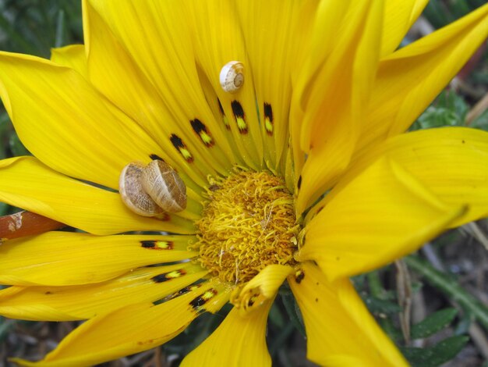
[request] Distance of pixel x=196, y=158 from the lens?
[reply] 189 millimetres, roughly.
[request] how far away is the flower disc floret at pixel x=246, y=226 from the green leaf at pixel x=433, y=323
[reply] Around 46 millimetres.
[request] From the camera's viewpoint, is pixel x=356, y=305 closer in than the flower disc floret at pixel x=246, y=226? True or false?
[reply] true
